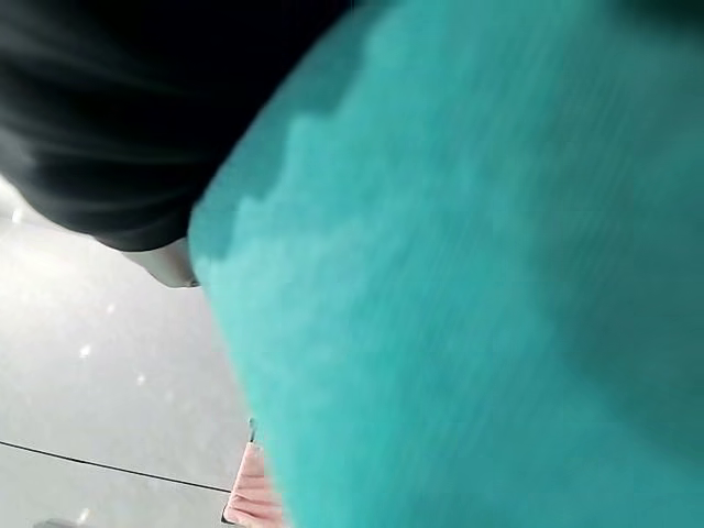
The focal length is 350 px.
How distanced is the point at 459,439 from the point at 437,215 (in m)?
0.03

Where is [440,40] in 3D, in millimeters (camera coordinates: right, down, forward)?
(19, -43, 62)

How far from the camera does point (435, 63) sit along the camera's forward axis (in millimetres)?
60

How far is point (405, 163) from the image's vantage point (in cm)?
4.5

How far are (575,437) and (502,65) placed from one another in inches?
2.43

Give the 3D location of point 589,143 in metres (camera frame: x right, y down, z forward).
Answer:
(0.039, -0.021, 0.053)

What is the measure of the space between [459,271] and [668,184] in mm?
40

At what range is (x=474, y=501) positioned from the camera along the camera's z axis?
0.183 feet

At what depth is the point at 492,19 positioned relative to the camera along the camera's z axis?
0.07 meters

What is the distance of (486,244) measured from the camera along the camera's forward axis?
0.132 ft

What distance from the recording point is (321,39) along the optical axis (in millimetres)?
45

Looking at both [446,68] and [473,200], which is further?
[446,68]

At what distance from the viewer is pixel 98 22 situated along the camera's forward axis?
0.133 feet

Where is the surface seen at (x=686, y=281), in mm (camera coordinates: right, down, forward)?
(51, 0, 50)

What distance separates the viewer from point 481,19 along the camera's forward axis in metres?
0.07

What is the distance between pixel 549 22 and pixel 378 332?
0.07 m

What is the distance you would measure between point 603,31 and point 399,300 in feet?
0.23

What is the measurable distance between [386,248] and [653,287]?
0.04m

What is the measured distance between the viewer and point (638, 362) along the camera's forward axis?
0.166ft
